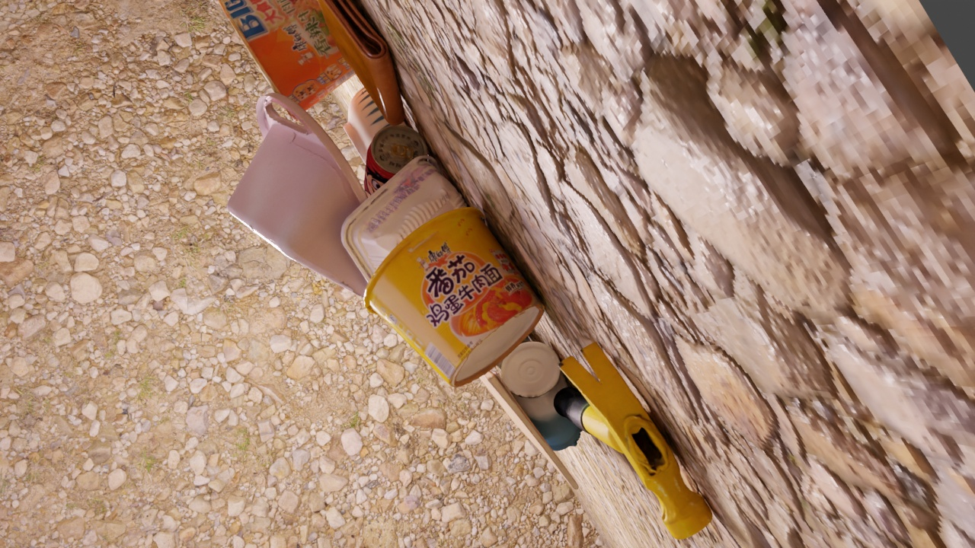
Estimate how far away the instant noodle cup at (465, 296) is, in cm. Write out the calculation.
Opposite edges: (401, 240), (506, 356)
Physical size across the line of sight ≈ 14.0 cm
Apparent size = √((506 - 401)² + (356 - 240)²) = 156 px
Focal length ≈ 700 px
Distance = focal length × physical size / apparent size = 700 × 14.0 / 156 = 62.8 cm
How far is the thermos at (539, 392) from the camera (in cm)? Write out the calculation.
Opposite edges: (510, 353), (576, 444)
Physical size across the line of sight ≈ 13.1 cm
Apparent size = √((576 - 510)² + (444 - 353)²) = 112 px
Distance = focal length × physical size / apparent size = 700 × 13.1 / 112 = 81.9 cm
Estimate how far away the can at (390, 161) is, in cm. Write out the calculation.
Opposite edges: (363, 185), (425, 142)
Physical size across the line of sight ≈ 8.4 cm
Apparent size = √((425 - 363)² + (185 - 142)²) = 75 px
Distance = focal length × physical size / apparent size = 700 × 8.4 / 75 = 78.4 cm
